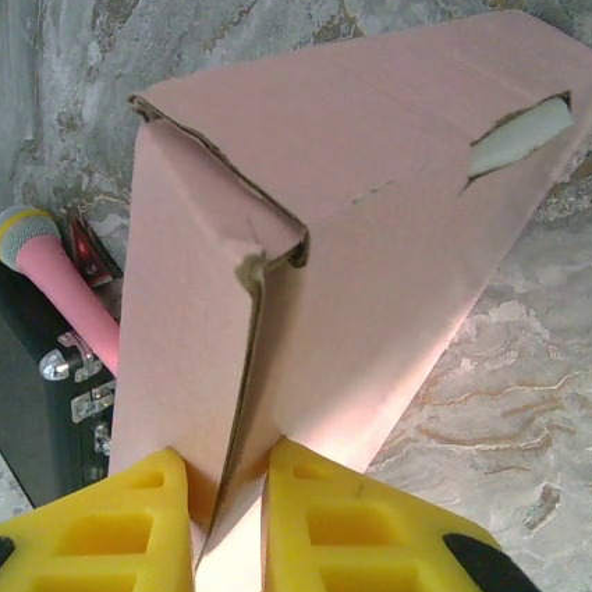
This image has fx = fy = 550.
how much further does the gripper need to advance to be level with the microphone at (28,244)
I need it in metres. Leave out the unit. 0.313
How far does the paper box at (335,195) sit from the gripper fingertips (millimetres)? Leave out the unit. 57
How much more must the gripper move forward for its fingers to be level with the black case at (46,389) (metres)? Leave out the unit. 0.248
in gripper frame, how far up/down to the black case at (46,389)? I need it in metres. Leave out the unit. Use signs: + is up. -0.170
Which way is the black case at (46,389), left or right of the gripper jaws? left
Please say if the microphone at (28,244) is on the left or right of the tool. left
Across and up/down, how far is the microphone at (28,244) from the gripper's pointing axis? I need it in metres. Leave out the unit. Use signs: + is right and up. -0.148, -0.085
